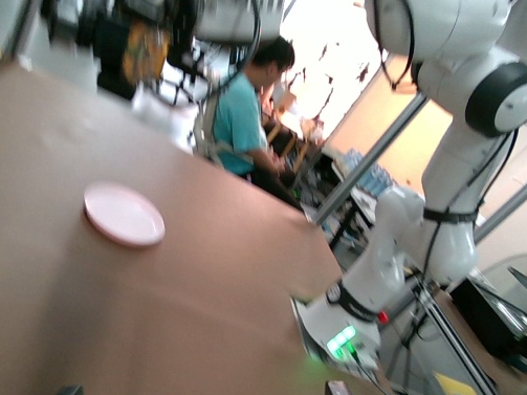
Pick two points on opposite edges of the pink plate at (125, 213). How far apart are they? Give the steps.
Real size ≈ 19.2 cm
Edges: (84, 196), (164, 236)
Size in pixels = √((164 − 84)² + (236 − 196)²) = 89 px
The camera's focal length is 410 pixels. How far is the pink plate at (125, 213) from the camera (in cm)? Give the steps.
Distance from the camera = focal length × real size / size in pixels = 410 × 19.2 / 89 = 88.4 cm
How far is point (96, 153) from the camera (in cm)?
108.2
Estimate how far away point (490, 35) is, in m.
0.525
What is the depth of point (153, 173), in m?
1.179
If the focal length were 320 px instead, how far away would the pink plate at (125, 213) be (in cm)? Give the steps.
Distance from the camera = focal length × real size / size in pixels = 320 × 19.2 / 89 = 69.0 cm
